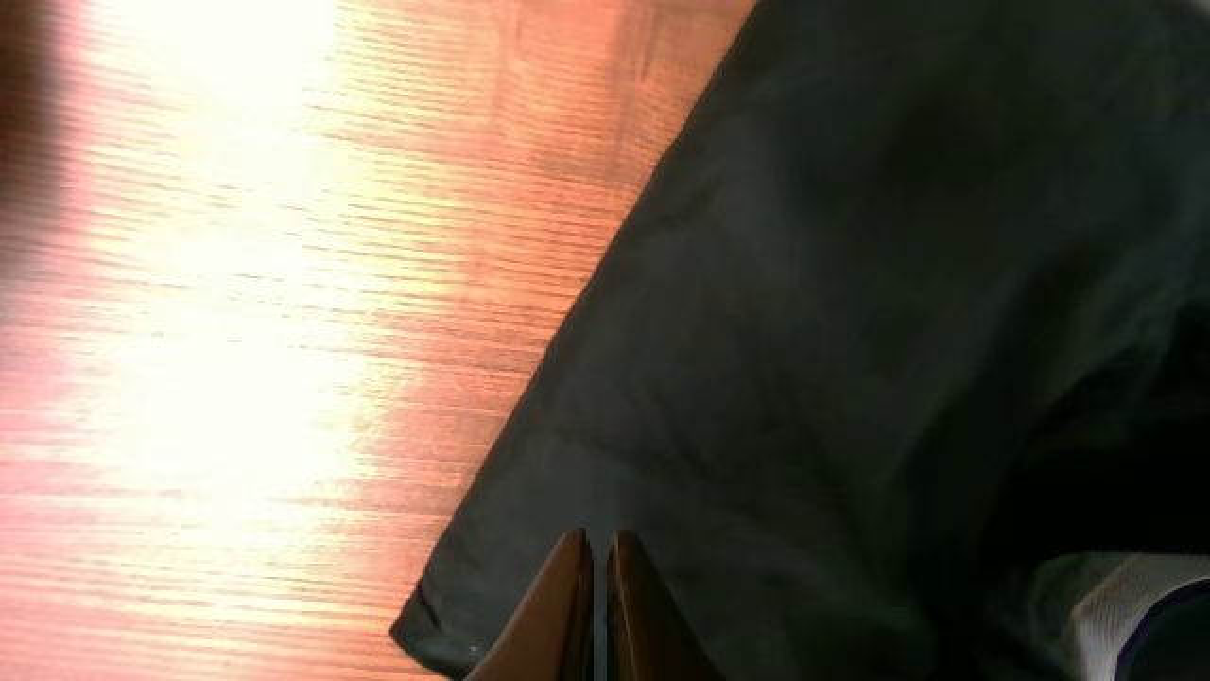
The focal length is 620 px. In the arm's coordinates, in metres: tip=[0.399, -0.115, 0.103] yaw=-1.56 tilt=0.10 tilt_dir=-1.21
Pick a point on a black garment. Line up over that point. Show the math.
Black garment: pixel (866, 394)
Going straight down, the gripper lands at: (570, 298)
Error right in the picture ≈ 0.109 m
Error up in the picture ≈ -0.039 m
Picture right, in the arm's axes = (cos(yaw), sin(yaw)) = (cos(-1.56), sin(-1.56)) = (0.011, -1.000)
Picture up, in the arm's axes = (-sin(yaw), cos(yaw)) = (1.000, 0.011)
Move = error right × picture right + error up × picture up = 0.109 × (0.011, -1.000) + (-0.039) × (1.000, 0.011) = (-0.038, -0.109) m
Goal = tip + move = (0.399, -0.115) + (-0.038, -0.109) = (0.361, -0.224) m
Length of the move = √((-0.038)² + (-0.109)²) = 0.115 m
Lined up before moving (within 0.02 m)? 0.115 ≥ 0.02, so no
